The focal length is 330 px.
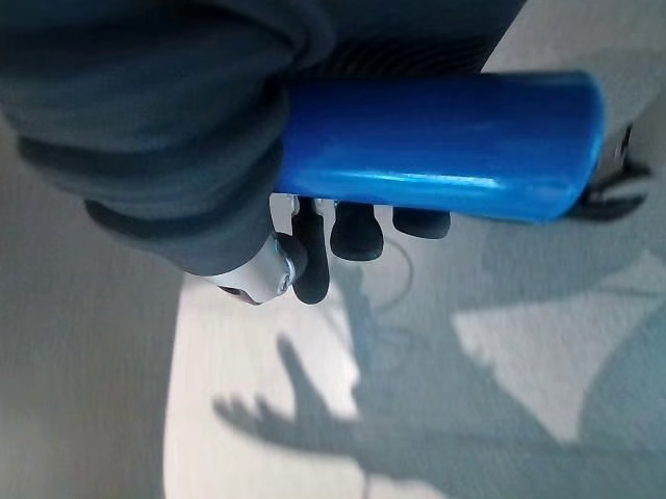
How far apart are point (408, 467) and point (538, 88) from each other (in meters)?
0.434

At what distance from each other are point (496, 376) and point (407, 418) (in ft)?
0.384

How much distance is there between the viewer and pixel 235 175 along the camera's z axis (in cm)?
6.1

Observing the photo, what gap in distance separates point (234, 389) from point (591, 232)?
0.492 meters

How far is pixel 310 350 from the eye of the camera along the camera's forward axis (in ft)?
1.439

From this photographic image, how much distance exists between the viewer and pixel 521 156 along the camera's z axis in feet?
0.251

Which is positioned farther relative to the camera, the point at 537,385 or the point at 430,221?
the point at 537,385

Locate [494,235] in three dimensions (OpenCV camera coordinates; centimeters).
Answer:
(22.0, -3.7, 41.1)

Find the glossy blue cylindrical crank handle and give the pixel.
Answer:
(437, 139)

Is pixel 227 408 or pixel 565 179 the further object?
pixel 227 408

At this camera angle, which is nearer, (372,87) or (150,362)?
(372,87)

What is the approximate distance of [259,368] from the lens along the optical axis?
45.2 centimetres

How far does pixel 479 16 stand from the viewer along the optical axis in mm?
74

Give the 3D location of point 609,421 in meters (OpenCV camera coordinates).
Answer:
(0.329, 0.177, 0.371)

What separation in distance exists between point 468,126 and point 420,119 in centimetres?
1.1

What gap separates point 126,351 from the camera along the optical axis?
487mm

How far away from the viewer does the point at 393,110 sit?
0.085 m

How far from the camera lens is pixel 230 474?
1.463 feet
